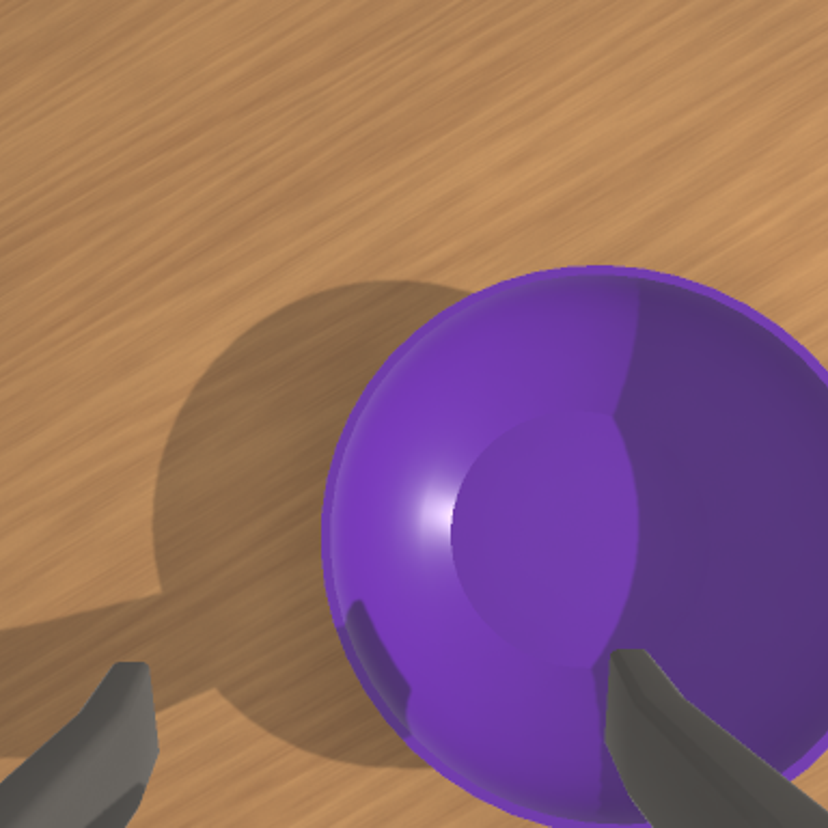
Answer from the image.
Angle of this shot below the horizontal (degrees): 80 deg
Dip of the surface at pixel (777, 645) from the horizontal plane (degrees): 44 deg
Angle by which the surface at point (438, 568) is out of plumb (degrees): 58 deg
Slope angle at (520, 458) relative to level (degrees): 0 deg
